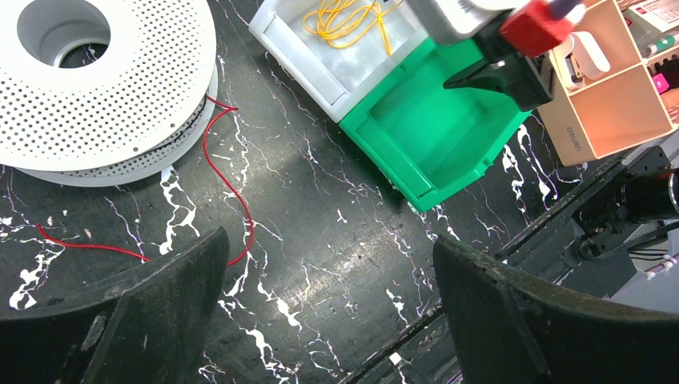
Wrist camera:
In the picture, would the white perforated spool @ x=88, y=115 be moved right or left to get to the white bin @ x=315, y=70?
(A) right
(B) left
A
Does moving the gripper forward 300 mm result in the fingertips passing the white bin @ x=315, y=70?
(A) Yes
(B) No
A
